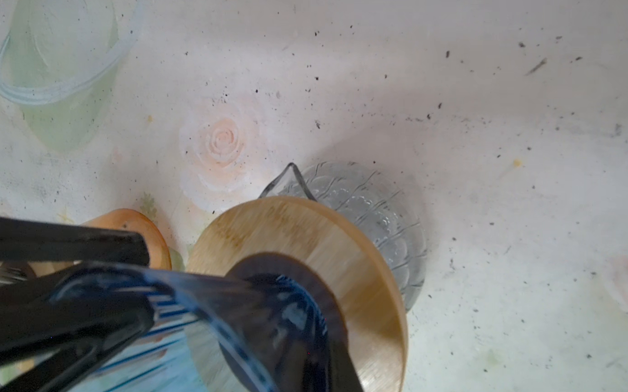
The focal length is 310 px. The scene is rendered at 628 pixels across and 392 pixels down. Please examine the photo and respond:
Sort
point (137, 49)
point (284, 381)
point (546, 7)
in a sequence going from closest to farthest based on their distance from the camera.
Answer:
point (284, 381), point (546, 7), point (137, 49)

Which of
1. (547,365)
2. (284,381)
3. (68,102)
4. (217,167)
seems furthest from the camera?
(68,102)

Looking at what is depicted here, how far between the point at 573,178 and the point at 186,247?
0.968 ft

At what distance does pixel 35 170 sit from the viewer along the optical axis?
37.6 centimetres

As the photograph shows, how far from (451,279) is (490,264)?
2.4 cm

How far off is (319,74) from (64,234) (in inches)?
6.90

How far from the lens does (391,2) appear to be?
0.194 metres

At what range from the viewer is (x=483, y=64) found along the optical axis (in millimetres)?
178

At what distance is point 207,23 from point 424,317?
0.892 ft

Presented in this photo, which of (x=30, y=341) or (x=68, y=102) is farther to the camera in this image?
(x=68, y=102)

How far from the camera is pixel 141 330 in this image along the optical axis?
9.2cm

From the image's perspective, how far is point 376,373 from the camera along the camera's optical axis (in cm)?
10.8

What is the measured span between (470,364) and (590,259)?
0.092 meters

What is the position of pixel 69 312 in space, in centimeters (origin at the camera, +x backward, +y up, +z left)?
(-7.7, -2.7, 6.0)

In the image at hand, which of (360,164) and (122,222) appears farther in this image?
(122,222)

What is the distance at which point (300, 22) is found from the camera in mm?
220

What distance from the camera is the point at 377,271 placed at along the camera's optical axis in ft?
0.347

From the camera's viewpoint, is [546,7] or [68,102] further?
[68,102]

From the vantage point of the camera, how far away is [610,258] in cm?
16.6

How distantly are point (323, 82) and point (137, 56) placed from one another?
194 mm

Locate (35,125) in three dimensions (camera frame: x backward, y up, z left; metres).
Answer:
(-0.367, 0.080, 0.335)

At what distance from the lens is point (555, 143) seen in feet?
0.554

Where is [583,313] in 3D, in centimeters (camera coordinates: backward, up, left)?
(-17.4, -6.2, -15.3)
